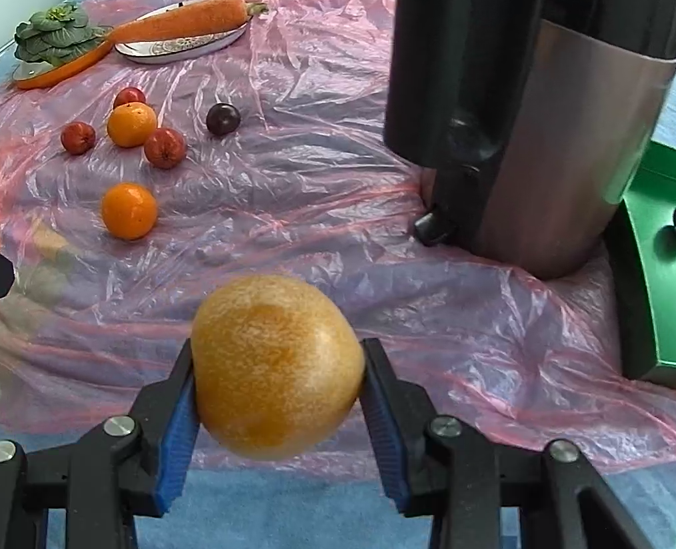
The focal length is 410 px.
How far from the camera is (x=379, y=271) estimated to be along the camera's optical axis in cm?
23.0

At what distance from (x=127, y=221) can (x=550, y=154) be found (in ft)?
0.843

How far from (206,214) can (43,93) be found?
0.354 metres

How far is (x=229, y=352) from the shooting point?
93mm

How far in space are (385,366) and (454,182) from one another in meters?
0.151

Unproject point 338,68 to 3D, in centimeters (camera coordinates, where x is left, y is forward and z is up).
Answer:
(-0.5, 34.9, 19.0)

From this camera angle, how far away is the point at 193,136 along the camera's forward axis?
12.22 inches

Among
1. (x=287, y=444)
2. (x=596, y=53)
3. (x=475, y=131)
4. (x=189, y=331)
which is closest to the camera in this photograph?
(x=287, y=444)

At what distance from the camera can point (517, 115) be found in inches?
6.76

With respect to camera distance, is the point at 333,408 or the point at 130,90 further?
the point at 130,90

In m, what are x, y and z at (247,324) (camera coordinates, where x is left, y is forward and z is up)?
(0.021, 0.094, -0.012)

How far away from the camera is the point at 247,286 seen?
0.102 meters

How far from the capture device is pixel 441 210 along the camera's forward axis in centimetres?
24.5

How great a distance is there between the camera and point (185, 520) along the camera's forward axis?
156 mm

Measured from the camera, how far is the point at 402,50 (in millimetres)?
133

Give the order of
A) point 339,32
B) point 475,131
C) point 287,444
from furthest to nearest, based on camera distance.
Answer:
point 339,32
point 475,131
point 287,444

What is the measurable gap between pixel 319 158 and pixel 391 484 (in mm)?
248

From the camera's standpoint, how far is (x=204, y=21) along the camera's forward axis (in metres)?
0.413

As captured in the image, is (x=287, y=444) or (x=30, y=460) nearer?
(x=30, y=460)

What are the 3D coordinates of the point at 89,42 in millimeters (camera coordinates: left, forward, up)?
(344, 434, 327)

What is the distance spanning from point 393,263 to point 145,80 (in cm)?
34.5

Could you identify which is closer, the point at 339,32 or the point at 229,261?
the point at 229,261

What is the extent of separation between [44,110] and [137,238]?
25.1 cm
